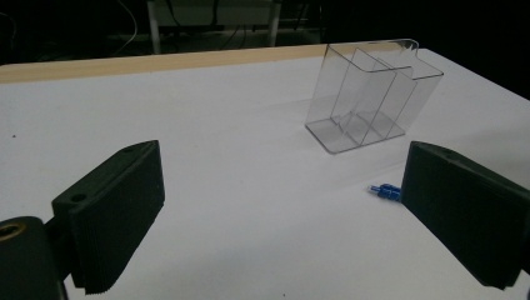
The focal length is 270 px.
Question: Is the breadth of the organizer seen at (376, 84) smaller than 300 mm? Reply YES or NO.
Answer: YES

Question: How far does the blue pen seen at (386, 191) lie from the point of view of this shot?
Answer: Roughly 26.4 cm from the viewpoint.

